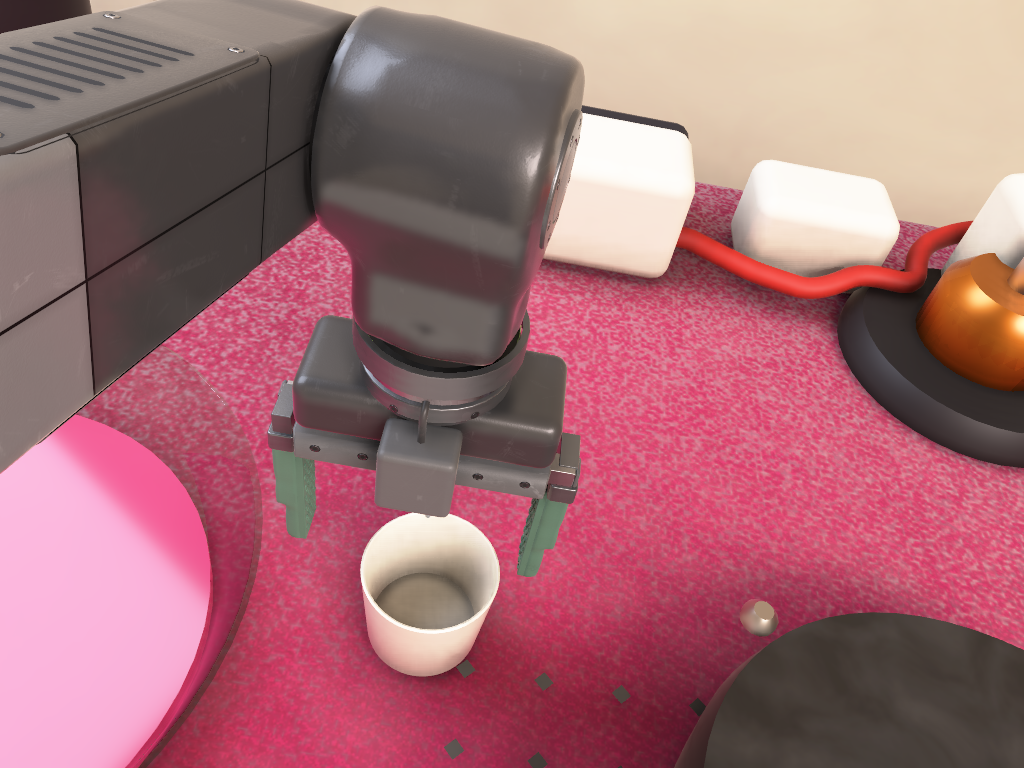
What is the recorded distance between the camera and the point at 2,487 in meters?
0.45

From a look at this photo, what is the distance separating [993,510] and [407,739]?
0.43m

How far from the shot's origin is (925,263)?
70.5cm

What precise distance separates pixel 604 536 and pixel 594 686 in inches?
3.87

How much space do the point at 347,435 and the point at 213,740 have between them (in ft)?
0.58

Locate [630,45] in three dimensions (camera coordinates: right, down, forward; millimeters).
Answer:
(169, -483, 1209)

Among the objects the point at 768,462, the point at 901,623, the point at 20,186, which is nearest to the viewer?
the point at 20,186

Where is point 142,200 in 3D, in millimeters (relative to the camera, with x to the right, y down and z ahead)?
(-79, -39, 180)

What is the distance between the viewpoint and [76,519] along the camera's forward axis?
44.3 centimetres

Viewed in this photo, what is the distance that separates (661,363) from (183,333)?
0.35m

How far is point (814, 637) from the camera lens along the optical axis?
0.44 meters

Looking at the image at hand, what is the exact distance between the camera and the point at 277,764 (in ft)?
1.34

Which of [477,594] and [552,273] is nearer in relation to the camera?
[477,594]

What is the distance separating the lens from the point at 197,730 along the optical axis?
1.358 ft

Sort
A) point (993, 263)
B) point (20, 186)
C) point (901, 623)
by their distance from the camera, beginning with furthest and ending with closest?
1. point (993, 263)
2. point (901, 623)
3. point (20, 186)

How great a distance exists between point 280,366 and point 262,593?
17.5 cm

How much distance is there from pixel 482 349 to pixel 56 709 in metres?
0.26

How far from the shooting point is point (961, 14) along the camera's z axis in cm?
113.5

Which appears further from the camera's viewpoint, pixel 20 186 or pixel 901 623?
pixel 901 623

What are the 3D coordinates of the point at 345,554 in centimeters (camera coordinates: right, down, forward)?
(-9.7, 9.9, 49.3)

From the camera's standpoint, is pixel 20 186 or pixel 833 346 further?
pixel 833 346

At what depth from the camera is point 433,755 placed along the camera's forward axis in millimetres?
423

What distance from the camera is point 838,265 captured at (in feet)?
2.33
